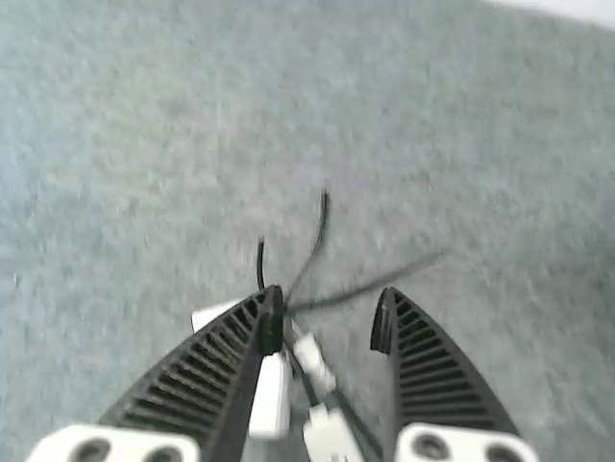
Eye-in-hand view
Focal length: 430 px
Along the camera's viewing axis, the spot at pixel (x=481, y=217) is 32.3 centimetres out.
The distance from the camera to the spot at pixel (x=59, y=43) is 44.3 centimetres.
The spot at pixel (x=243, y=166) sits 36.8 centimetres from the camera.
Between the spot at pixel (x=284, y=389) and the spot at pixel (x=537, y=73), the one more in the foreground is the spot at pixel (x=284, y=389).
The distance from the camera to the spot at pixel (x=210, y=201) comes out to 36.3 centimetres.
